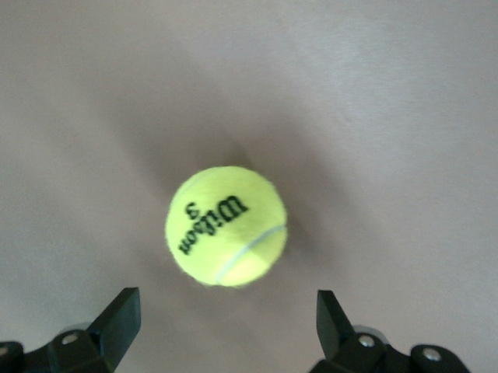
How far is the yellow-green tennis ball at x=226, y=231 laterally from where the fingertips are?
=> 0.1 cm to the left
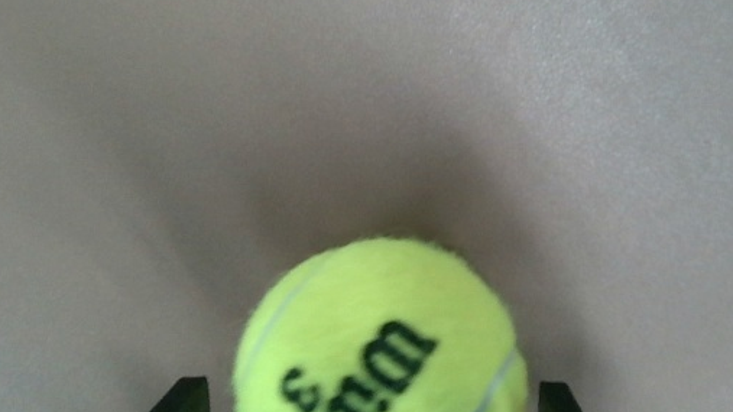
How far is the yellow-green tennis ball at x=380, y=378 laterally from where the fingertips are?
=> 0.3 cm to the right
